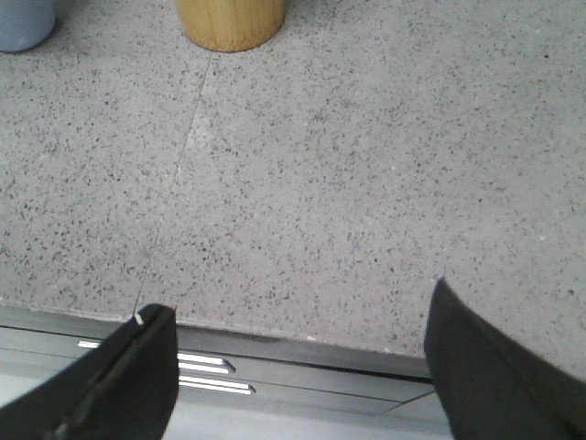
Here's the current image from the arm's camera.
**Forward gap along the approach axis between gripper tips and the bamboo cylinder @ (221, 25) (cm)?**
23.6cm

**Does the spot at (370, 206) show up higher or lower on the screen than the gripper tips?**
Higher

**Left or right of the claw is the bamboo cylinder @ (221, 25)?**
Left

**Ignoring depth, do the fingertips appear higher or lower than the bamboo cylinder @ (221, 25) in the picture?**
Lower

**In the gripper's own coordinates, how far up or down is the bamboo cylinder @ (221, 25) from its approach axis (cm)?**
Up by 8.0cm

